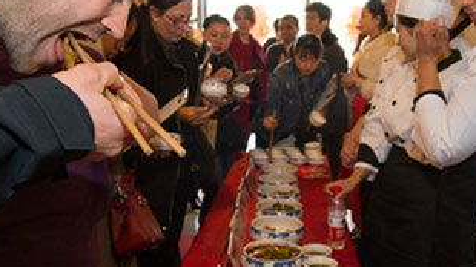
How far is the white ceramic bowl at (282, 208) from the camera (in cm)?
266.4
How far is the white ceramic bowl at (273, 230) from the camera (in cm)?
228.5
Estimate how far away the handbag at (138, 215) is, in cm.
202.5
